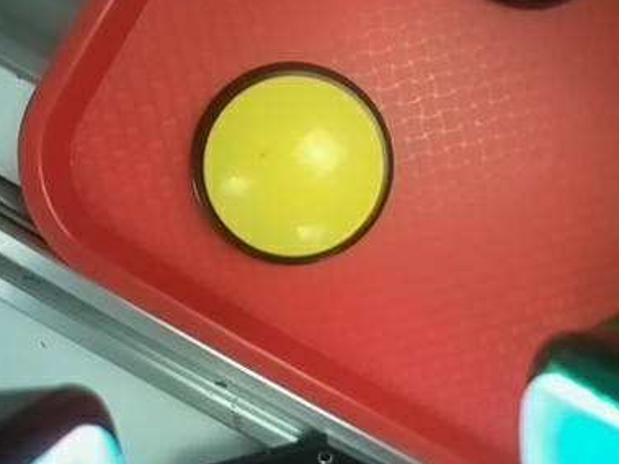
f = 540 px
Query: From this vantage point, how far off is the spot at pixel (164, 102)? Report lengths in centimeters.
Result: 23.3 centimeters
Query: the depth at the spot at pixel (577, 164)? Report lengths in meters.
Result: 0.248 meters
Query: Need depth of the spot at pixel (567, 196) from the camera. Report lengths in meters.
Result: 0.250 meters
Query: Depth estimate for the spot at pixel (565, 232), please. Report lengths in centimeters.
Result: 25.3 centimeters
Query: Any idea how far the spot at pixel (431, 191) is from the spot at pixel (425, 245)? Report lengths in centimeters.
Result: 2.5 centimeters
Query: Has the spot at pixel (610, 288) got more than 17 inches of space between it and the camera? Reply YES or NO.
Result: NO
